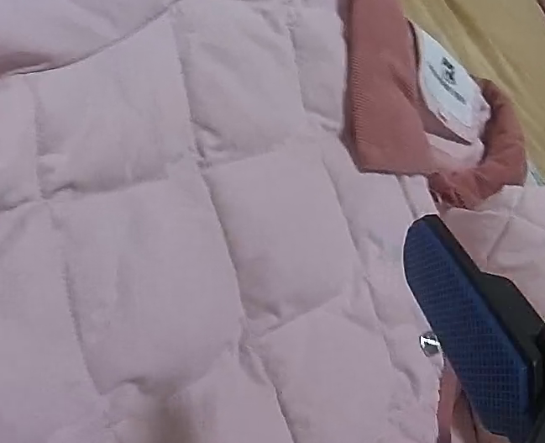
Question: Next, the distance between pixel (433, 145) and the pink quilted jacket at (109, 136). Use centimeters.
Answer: 24.8

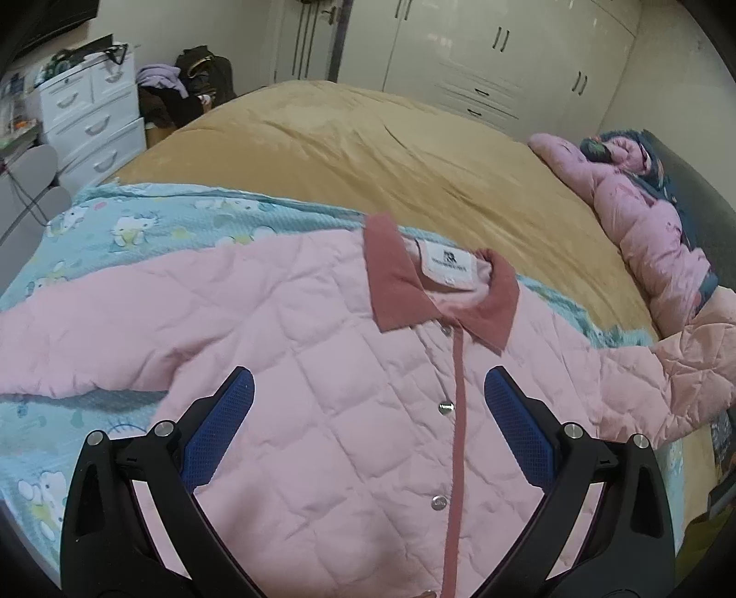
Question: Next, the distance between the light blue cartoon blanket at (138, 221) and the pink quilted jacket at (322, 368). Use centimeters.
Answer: 38.1

